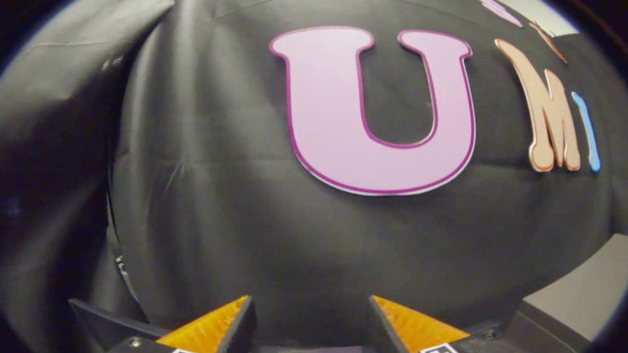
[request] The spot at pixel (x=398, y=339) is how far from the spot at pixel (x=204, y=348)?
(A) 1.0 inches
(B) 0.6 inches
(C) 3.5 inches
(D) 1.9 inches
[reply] C
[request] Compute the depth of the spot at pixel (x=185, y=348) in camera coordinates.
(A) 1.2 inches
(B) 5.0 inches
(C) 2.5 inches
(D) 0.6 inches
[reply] C
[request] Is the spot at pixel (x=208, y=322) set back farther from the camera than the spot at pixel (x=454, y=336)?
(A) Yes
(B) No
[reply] A
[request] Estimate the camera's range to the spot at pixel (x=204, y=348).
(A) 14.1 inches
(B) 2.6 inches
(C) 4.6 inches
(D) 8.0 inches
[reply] B
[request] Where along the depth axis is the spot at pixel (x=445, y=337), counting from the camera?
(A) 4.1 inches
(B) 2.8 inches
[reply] B
